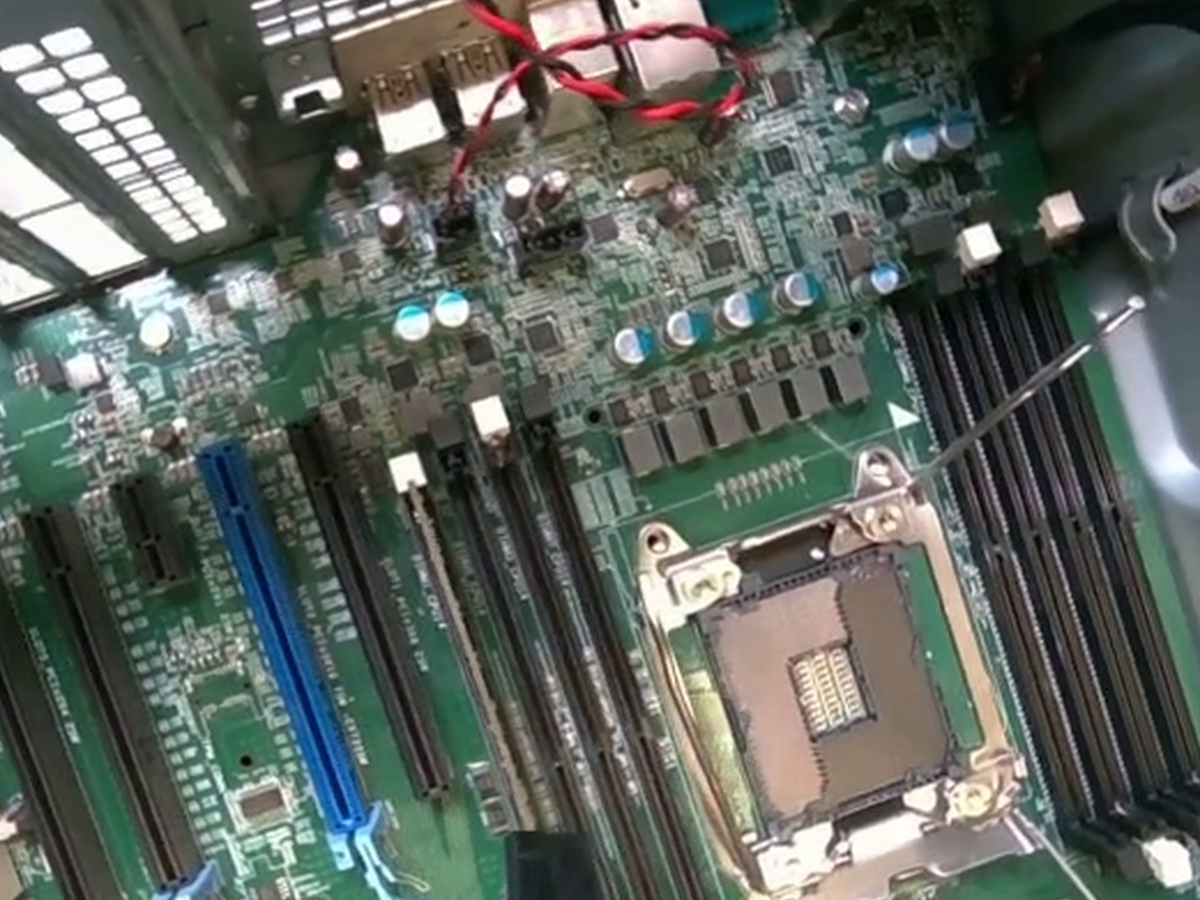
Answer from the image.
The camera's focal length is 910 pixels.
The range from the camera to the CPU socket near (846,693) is 218 mm.
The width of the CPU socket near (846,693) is 79 mm.
